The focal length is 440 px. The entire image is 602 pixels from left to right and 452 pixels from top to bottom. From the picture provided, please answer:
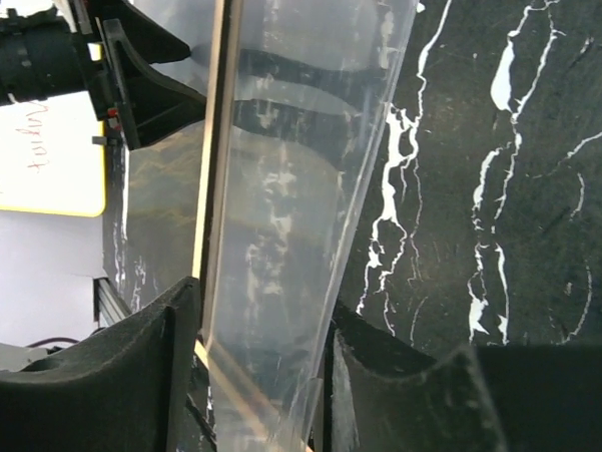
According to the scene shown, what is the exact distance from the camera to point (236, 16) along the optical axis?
35.8 centimetres

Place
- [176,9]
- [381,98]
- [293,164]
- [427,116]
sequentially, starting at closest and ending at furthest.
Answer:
1. [427,116]
2. [381,98]
3. [293,164]
4. [176,9]

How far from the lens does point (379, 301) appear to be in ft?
0.808

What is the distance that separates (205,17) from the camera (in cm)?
39.7

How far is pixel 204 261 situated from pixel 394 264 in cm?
22.9

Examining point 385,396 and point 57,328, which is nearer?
point 385,396

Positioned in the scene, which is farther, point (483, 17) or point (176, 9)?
point (176, 9)

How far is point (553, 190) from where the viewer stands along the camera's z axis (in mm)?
172

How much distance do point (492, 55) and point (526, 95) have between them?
24mm

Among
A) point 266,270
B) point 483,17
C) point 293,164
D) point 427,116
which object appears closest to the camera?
point 483,17

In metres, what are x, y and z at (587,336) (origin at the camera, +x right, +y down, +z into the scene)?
(0.105, 0.040, 0.164)

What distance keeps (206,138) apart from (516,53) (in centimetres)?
27.0

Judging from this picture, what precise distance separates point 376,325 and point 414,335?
0.027 meters

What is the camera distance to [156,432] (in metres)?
0.091

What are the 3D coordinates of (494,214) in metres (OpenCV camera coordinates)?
(0.082, -0.005, 0.191)

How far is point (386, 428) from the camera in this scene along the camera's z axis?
0.173 ft

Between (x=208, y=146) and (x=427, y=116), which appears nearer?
(x=427, y=116)

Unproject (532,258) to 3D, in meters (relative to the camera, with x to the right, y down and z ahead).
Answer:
(0.092, 0.013, 0.179)

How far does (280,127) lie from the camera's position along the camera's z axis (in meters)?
0.315

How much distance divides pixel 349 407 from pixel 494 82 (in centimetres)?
16.5

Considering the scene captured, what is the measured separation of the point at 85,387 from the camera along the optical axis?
55 mm

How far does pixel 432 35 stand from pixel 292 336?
0.208 meters

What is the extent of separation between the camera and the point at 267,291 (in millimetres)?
339
